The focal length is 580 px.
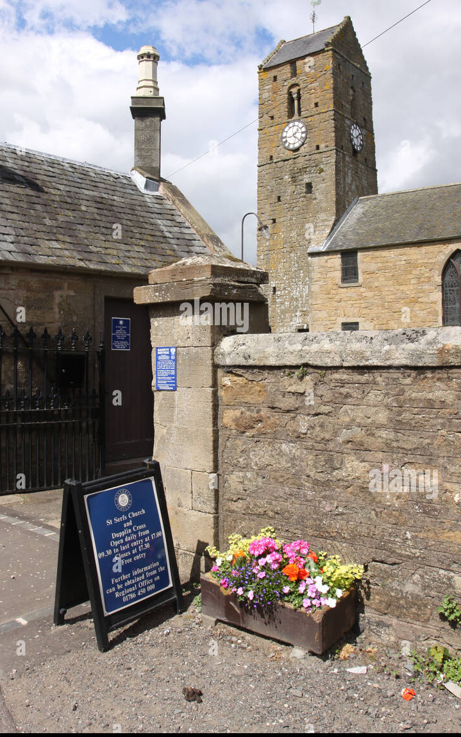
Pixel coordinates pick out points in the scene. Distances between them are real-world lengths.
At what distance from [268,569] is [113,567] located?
1.10 meters

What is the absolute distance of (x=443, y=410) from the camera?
359 centimetres

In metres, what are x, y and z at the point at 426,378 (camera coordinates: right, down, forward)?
(1.21, 0.06, 3.66)

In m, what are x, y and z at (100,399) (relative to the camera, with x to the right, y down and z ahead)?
(-2.03, 0.49, 9.08)

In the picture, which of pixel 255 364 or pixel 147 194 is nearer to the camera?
pixel 255 364

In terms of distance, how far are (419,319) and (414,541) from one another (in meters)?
22.5

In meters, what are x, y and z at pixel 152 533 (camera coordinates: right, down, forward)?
(-0.60, 1.26, 4.49)

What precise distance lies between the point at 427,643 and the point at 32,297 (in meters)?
6.97

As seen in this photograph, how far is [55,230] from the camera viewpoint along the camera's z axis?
9.29 meters

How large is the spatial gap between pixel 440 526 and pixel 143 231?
8677 millimetres

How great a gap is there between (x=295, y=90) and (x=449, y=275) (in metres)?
15.7

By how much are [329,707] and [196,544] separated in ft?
6.09

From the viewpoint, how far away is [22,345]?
8.39m

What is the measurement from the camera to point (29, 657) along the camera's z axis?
153 inches

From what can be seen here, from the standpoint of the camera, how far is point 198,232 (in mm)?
11921

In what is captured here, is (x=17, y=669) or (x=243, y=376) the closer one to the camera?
(x=17, y=669)

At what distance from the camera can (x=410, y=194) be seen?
28.0 m

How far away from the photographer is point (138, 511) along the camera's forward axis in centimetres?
443

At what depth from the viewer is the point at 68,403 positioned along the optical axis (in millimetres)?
8799

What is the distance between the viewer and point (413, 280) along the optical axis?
24.9 meters
